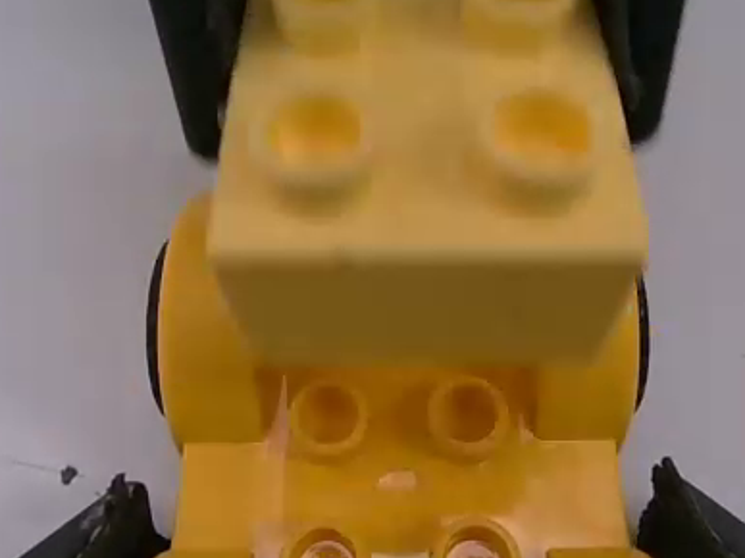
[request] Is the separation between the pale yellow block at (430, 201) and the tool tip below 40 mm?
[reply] Nope
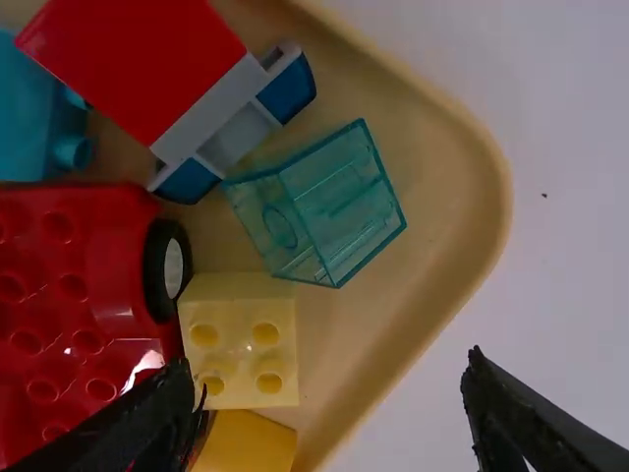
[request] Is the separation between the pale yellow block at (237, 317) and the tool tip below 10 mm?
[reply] Nope
